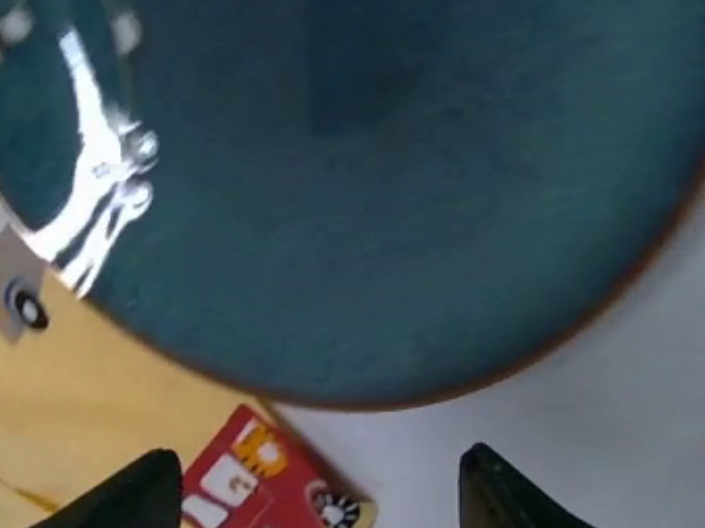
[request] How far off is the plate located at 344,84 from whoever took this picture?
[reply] roughly 8.0 inches
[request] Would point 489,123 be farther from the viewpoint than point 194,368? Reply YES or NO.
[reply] NO
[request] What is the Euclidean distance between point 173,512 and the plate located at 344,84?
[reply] roughly 4.3 inches
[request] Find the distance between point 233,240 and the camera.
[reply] roughly 9.0 inches
